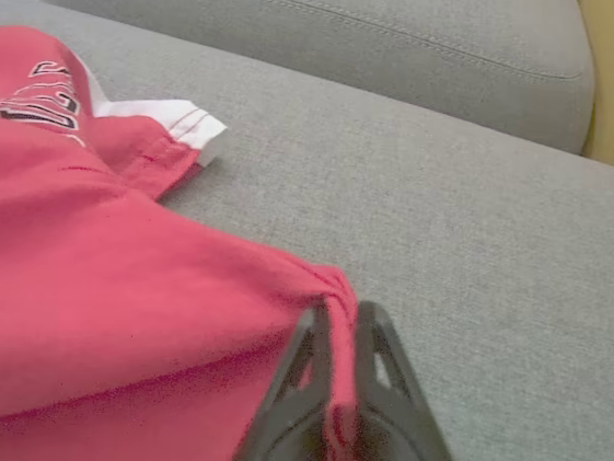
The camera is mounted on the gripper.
> Check whether the distance from the camera to the spot at x=219, y=138 exceeds 200 mm.
Yes.
> How far is the spot at x=3, y=55 from the spot at x=246, y=70?
Approx. 135 mm.
> Would you say the spot at x=3, y=55 or the spot at x=246, y=70 is farther from the camera?
The spot at x=246, y=70.
